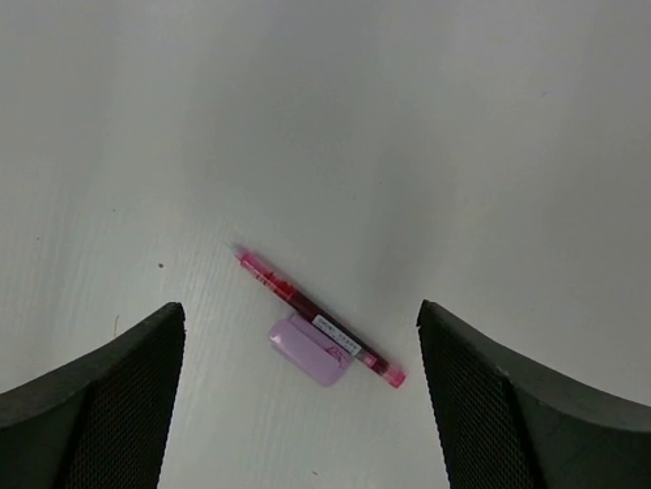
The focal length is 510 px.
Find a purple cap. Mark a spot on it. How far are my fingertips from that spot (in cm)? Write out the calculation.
Where the fingertips would meet: pixel (299, 317), depth ~ 14.9 cm
Purple cap: pixel (306, 348), depth ~ 27.2 cm
Ahead = object depth - fingertip depth = 27.2 - 14.9 = 12.3 cm
Right of the fingertips ~ 0.2 cm
Down from the fingertips ~ 3.4 cm
Straight-line distance = sqrt(ahead**2 + right**2 + down**2) = sqrt(12.3**2 + 0.2**2 + 3.4**2) = 12.8 cm
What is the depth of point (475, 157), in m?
0.277
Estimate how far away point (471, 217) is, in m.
0.277
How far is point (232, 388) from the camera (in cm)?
29.2
